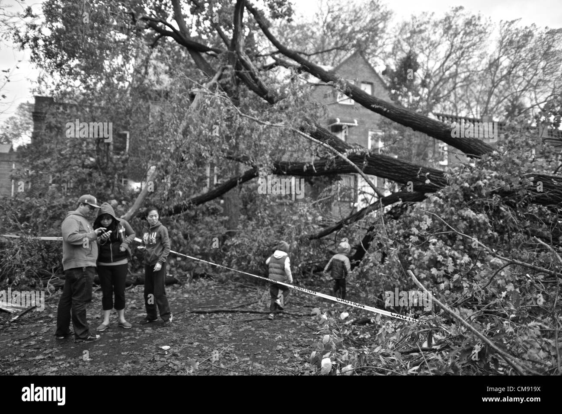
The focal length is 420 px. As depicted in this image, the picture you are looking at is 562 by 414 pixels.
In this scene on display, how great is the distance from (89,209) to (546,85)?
56.7 feet

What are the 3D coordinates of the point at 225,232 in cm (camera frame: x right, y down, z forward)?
(-132, 59, 979)

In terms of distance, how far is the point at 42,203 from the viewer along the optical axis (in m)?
8.55

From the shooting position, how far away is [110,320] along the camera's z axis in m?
5.91

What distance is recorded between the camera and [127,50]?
8062mm

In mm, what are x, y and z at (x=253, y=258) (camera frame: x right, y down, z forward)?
(-555, 1047, 8555)

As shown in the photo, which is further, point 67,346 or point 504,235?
point 504,235

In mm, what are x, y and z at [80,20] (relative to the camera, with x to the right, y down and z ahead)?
(-3527, -3265, 7320)

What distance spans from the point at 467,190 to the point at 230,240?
5.00m

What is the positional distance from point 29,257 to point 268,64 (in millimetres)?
7655

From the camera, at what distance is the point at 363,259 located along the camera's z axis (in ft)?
22.8

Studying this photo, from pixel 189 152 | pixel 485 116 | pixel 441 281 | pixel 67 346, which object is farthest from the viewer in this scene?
pixel 485 116

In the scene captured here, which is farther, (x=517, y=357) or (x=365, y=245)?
(x=365, y=245)

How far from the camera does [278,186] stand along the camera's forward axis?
9.36 metres

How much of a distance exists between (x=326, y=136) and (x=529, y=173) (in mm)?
3466

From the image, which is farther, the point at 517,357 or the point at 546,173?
the point at 546,173

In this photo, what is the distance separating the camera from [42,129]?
961 cm

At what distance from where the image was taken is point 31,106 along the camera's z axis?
546 inches

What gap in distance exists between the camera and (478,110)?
25.4 meters

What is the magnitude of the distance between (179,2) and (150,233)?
8228 millimetres

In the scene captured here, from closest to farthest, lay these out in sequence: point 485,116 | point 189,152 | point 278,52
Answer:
1. point 189,152
2. point 278,52
3. point 485,116

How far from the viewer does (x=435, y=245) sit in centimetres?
593
